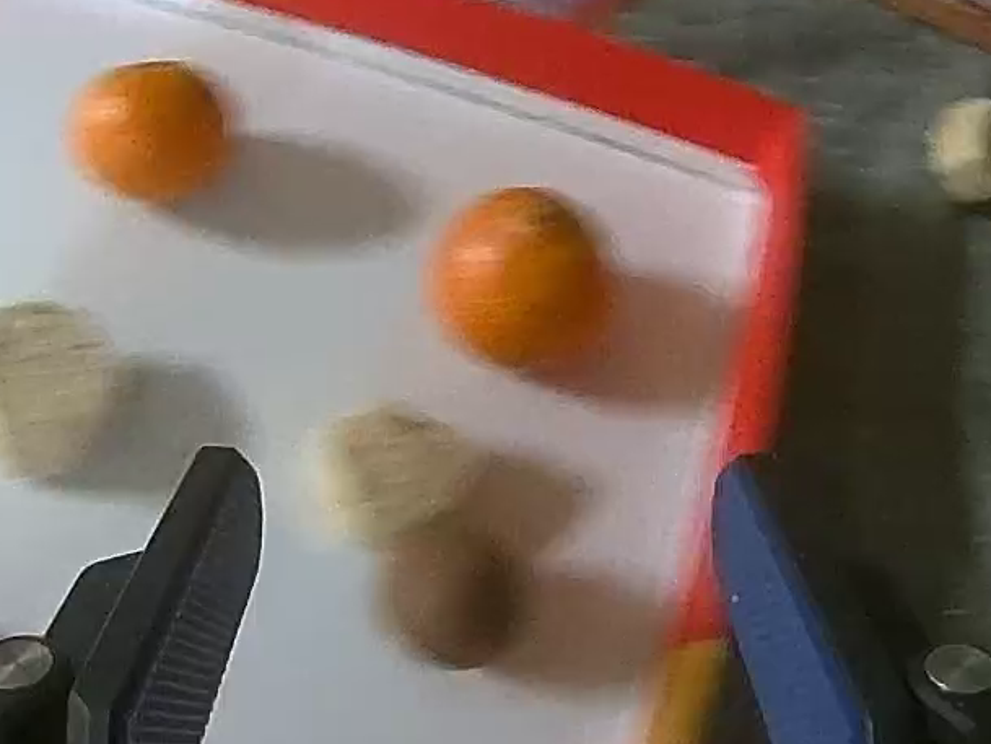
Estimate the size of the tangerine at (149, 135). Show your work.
True size ≈ 2.8 cm
Edges: (149, 62), (149, 202)
Size in pixels = 202 − 62 = 140 px
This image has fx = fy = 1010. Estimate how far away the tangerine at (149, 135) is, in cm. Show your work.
Distance from the camera = focal length × true size / size in pixels = 1010 × 2.8 / 140 = 20.2 cm
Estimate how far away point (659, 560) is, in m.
0.176
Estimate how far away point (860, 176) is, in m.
0.248
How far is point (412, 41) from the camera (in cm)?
23.7
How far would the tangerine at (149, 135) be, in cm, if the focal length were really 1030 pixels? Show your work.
Distance from the camera = focal length × true size / size in pixels = 1030 × 2.8 / 140 = 20.6 cm
